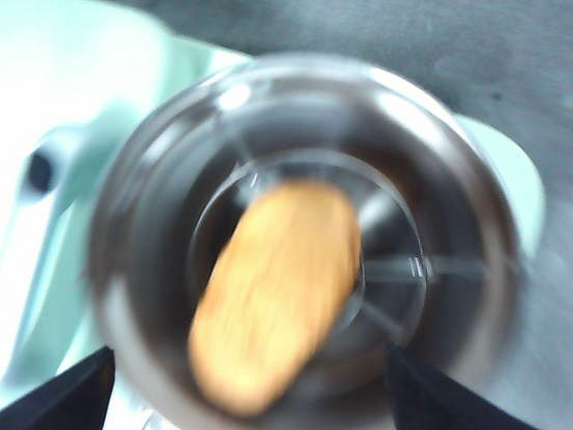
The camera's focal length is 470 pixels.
Q: Could you tell me the width of the orange-brown potato located at (283, 275)? Reply in plain English.
A: The orange-brown potato located at (283, 275): about 2.0 inches.
Q: What's your best estimate of how long the orange-brown potato located at (283, 275) is? Reply in plain English.
A: close to 3.8 inches
